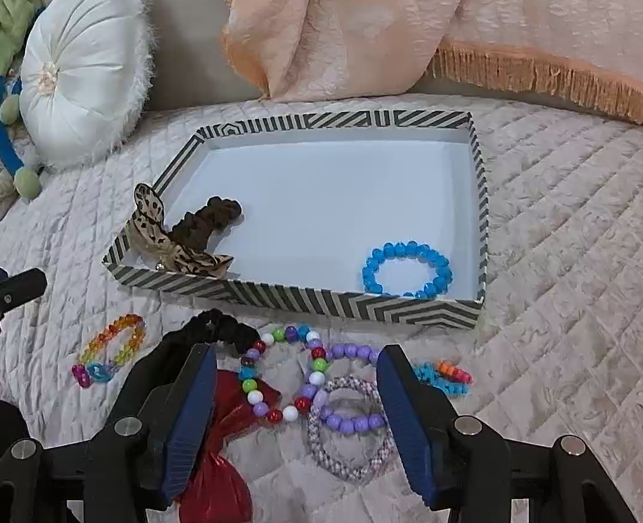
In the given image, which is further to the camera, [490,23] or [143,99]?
[143,99]

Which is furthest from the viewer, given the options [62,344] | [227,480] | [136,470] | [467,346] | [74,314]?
[74,314]

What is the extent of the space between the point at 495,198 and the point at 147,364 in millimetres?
313

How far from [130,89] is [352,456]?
1.951 ft

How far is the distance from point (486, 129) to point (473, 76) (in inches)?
3.05

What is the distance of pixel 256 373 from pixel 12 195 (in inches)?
28.90

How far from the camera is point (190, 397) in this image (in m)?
0.084

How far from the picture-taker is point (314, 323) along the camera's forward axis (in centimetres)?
26.7

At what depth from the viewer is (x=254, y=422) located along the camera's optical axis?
21.8 centimetres

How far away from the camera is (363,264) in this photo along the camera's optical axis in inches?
11.45

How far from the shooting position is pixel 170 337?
25.2cm

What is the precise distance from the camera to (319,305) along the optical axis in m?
0.255

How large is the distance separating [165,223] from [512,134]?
39.8 centimetres

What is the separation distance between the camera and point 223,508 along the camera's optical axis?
0.571 feet

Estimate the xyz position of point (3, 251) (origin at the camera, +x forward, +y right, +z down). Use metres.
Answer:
(0.473, -0.550, -0.017)

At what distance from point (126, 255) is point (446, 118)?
0.357m

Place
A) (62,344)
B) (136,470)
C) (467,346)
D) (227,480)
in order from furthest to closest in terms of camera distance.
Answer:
(62,344) → (467,346) → (227,480) → (136,470)

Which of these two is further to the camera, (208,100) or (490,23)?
(208,100)

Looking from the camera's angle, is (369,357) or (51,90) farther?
(51,90)

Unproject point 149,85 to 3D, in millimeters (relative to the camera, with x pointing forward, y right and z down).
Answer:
(507, -273, -286)

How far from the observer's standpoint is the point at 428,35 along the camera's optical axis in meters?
0.366

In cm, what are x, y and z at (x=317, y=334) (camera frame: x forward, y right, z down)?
(25.1, -0.2, 5.0)

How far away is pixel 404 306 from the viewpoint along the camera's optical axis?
22.9 centimetres
